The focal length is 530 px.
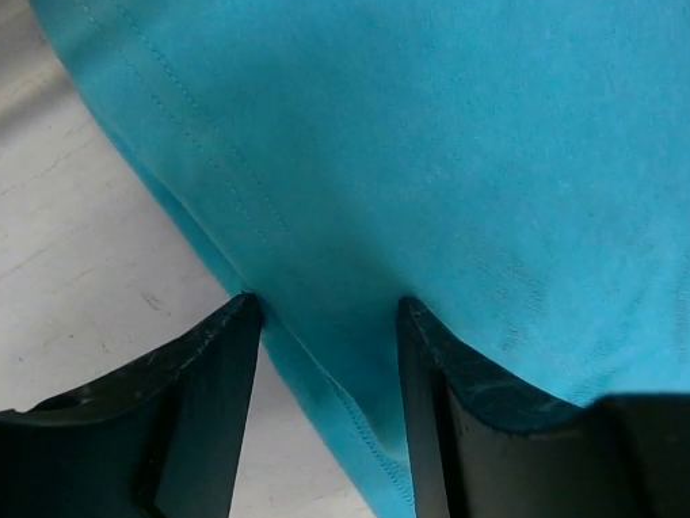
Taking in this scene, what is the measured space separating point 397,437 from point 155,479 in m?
0.11

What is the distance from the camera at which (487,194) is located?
137 millimetres

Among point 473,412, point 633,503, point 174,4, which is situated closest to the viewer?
point 633,503

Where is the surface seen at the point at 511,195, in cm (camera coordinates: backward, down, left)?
(-13.7, -1.6, -4.3)

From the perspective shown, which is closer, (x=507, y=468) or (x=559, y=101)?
(x=507, y=468)

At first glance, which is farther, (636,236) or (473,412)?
(636,236)

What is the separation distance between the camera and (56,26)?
0.12 m

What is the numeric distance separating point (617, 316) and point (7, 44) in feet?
0.57

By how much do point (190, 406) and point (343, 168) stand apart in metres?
0.07

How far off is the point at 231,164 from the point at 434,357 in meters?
0.07

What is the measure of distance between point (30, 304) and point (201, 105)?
8.2 cm

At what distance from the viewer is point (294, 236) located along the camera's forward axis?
0.472ft

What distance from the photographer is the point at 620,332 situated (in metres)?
0.15

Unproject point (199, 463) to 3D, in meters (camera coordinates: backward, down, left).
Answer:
(-0.096, 0.037, 0.026)

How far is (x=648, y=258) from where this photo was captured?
14.2 centimetres

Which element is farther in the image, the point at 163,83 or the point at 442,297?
the point at 442,297

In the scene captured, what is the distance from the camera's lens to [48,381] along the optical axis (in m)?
0.17

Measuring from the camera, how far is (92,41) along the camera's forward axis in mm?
123

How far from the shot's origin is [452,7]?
118mm

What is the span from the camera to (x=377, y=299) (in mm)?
150

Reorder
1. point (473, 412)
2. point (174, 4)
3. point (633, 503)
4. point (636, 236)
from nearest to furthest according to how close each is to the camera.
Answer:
point (633, 503) < point (473, 412) < point (174, 4) < point (636, 236)

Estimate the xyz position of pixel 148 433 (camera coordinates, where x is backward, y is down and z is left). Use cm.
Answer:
(-7.2, 2.3, 2.6)

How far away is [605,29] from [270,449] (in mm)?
153
